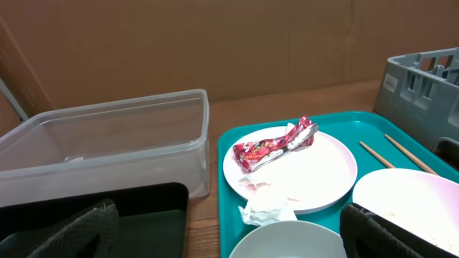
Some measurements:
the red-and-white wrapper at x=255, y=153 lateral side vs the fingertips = right
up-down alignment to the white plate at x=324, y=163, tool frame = down by 12 cm
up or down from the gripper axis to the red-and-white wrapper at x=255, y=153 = down
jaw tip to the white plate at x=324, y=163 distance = 29 cm
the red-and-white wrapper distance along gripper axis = 23 cm
